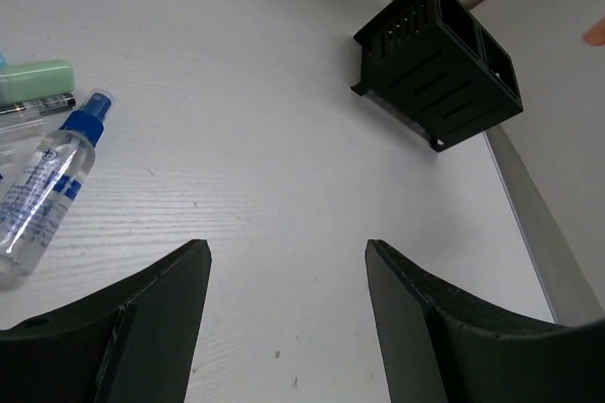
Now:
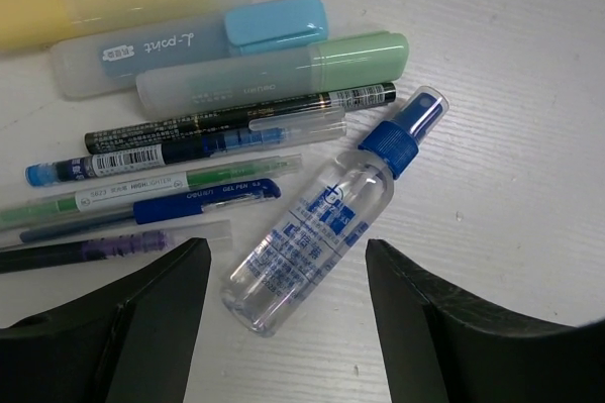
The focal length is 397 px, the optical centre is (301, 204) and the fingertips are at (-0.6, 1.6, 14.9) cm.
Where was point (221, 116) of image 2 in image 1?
out of view
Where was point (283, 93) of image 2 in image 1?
out of view
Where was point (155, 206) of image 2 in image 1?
out of view
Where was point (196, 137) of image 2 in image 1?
out of view
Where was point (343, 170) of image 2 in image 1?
[52, 144]
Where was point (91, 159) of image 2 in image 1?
out of view
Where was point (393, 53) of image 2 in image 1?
[62, 71]
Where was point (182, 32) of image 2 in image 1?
out of view
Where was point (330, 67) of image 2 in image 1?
[16, 81]
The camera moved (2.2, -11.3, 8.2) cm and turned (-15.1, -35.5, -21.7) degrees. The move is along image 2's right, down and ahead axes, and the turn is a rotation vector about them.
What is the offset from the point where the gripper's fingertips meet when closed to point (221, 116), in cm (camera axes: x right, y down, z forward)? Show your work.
In image 1: out of view, so can't triangulate
Depth ≈ 17.5 cm
Right of the camera = (x − centre x) × depth / focal length = (221 − 301) × 17.5 / 397 = -3.5 cm
Down from the camera = (y − centre y) × depth / focal length = (116 − 204) × 17.5 / 397 = -3.9 cm
Offset = (right, down, depth) − fingertips = (-3.5, -3.9, 17.5) − (-0.6, 1.6, 14.9) = (-2.9, -5.5, 2.6) cm
Is that point where the fingertips would close? no
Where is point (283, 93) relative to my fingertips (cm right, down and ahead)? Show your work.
In image 1: out of view, so can't triangulate
Depth ≈ 17.8 cm
Right of the camera = (x − centre x) × depth / focal length = (283 − 301) × 17.8 / 397 = -0.8 cm
Down from the camera = (y − centre y) × depth / focal length = (93 − 204) × 17.8 / 397 = -5.0 cm
Offset = (right, down, depth) − fingertips = (-0.8, -5.0, 17.8) − (-0.6, 1.6, 14.9) = (-0.2, -6.6, 2.9) cm
Is that point where the fingertips would close? no
